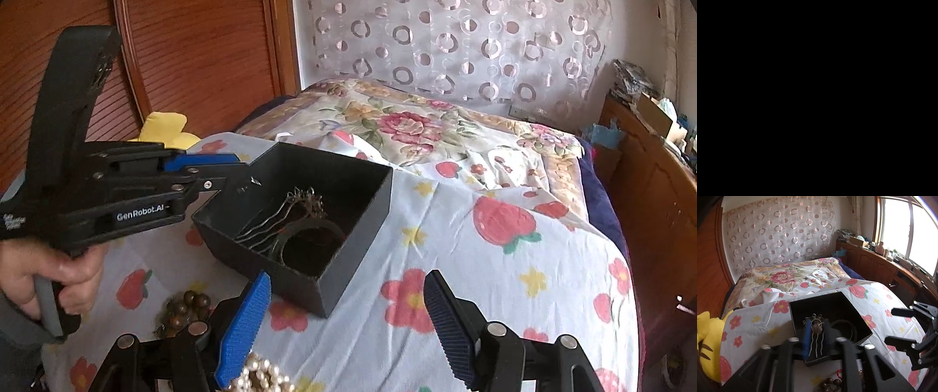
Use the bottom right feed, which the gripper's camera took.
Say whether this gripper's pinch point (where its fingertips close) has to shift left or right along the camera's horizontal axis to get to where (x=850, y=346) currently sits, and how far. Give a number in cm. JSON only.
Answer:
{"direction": "right", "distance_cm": 2.9}

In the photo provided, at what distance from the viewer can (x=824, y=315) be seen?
0.739 ft

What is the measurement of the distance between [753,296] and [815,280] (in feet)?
1.88

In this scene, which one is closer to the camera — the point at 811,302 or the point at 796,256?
the point at 811,302

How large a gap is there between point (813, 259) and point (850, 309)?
1987 mm

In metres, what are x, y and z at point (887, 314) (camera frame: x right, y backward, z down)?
(0.230, -0.237, 0.053)

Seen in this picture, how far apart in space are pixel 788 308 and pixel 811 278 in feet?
2.20

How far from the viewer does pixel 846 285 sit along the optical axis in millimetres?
542

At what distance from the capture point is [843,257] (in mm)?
1678

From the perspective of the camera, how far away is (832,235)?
170.8cm

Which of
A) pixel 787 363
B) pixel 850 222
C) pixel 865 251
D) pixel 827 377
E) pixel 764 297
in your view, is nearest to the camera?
pixel 787 363

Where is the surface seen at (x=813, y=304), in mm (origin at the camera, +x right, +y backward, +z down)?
(-10, -208, 12)

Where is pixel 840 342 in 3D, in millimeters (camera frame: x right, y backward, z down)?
(21, -74, 39)

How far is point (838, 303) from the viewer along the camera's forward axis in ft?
0.75

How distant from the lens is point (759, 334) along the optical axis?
0.603ft

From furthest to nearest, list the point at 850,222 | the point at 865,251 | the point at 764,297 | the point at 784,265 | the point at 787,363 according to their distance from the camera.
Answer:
the point at 850,222 → the point at 865,251 → the point at 784,265 → the point at 764,297 → the point at 787,363

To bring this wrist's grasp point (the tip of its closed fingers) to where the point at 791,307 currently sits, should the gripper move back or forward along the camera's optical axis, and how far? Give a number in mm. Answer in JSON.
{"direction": "forward", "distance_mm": 59}

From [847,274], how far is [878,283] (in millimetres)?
672

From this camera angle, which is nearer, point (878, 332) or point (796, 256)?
point (878, 332)

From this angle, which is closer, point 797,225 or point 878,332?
point 878,332

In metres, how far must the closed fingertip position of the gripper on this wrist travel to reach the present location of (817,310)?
0.09

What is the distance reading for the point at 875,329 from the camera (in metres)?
0.20

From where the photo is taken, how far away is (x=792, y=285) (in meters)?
0.80

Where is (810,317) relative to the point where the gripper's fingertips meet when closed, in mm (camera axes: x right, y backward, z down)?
(-14, -82, 8)

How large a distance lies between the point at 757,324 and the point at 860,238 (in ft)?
6.17

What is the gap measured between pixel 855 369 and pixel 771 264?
205.5 centimetres

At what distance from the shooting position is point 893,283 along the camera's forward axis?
3.145 feet
